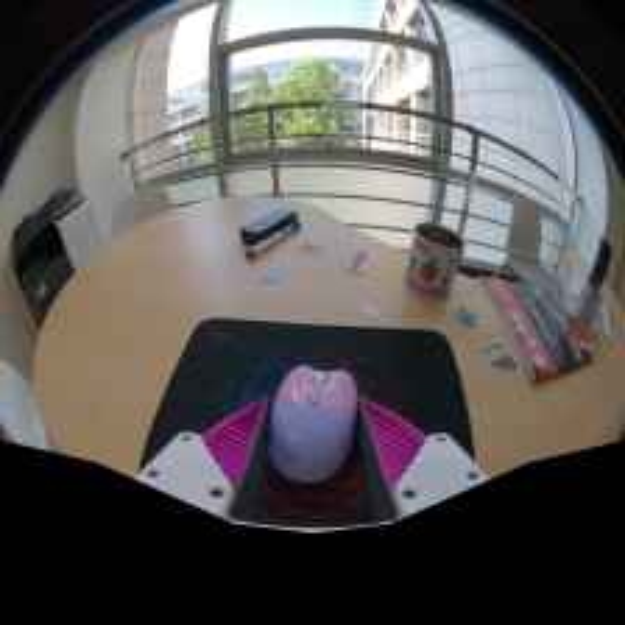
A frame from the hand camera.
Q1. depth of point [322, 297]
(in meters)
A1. I'd say 0.314 m.

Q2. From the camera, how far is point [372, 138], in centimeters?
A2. 119.3 cm from the camera.

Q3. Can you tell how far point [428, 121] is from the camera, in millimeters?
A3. About 1031 mm from the camera.

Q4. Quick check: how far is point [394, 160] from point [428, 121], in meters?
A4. roughly 0.395 m

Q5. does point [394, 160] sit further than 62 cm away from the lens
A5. yes

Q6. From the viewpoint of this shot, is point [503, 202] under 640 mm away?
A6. no

